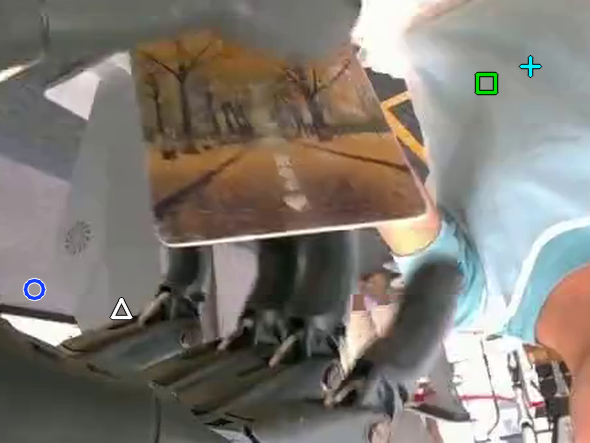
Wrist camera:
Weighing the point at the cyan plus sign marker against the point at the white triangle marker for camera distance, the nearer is the point at the cyan plus sign marker.
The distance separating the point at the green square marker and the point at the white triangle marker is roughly 0.99 metres.
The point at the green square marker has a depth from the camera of 0.78 metres.
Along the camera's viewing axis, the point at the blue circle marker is 2.95 metres out.
